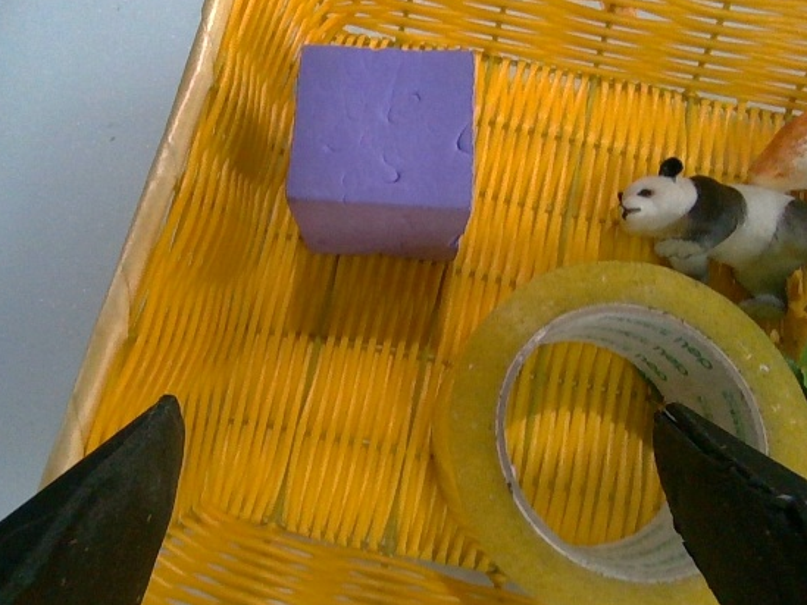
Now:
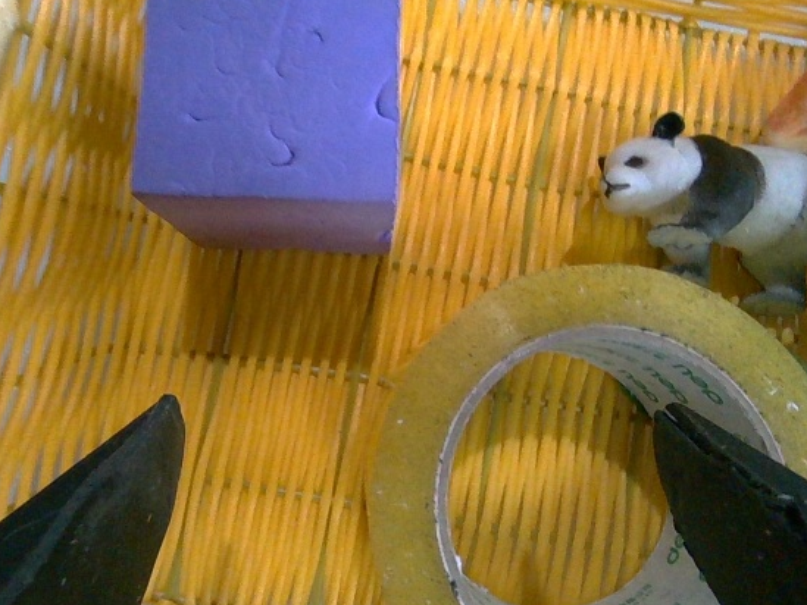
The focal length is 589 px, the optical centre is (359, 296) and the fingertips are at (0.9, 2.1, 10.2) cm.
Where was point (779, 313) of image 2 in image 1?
[766, 316]
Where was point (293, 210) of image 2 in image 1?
[395, 216]
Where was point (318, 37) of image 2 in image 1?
[417, 97]
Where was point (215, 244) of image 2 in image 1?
[322, 249]
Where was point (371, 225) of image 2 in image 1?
[447, 231]
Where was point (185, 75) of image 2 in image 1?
[325, 120]
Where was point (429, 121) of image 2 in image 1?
[486, 162]
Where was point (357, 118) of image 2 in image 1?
[444, 152]
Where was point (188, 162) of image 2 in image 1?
[327, 178]
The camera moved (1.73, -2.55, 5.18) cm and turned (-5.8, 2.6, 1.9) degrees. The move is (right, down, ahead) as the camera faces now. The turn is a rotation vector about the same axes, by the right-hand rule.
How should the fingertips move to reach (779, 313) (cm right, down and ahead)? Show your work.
Same point in image 1: (766, 316)
Lens distortion: small
Corrected for the turn = (766, 316) rotated by (5.8, -2.6, -1.9) degrees = (728, 244)
Disparity in y = 244 - 313 = -69 px
Pixels from centre = 244 - 296 = -52 px
Depth = (focal length × move down - pixels from centre × move ahead) / disparity = (589 × (-2.55) - (-52) × 5.18) / (-69) = (-1501.95 - (-269.36)) / (-69) = -1232.59 / (-69) = 17.9 cm
Right of the camera ≈ 13.0 cm
Down from the camera ≈ 0.5 cm
From the fingertips = (right, down, depth) - fingertips = (13.0, 0.5, 17.9) - (0.9, 2.1, 10.2) = (12.1, -1.6, 7.7) cm
Between the fingers? no
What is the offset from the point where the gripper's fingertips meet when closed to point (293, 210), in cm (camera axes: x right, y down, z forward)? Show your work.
Same point in image 1: (395, 216)
Lens distortion: small
Corrected for the turn = (395, 216) rotated by (5.8, -2.6, -1.9) degrees = (365, 154)
Disparity in x = 365 - 293 = 72 px
Pixels from centre = 365 - 359 = 6 px
Depth = (focal length × move right - pixels from centre × move ahead) / disparity = (589 × 1.73 - 6 × 5.18) / 72 = (1018.97 - 31.08) / 72 = 987.89 / 72 = 13.7 cm
Right of the camera = (x - centre x) × depth / focal length = (293 - 359) × 13.7 / 589 = -1.5 cm
Down from the camera = (y - centre y) × depth / focal length = (210 - 296) × 13.7 / 589 = -2.0 cm
From the fingertips = (right, down, depth) - fingertips = (-1.5, -2.0, 13.7) - (0.9, 2.1, 10.2) = (-2.4, -4.1, 3.5) cm
Between the fingers? no
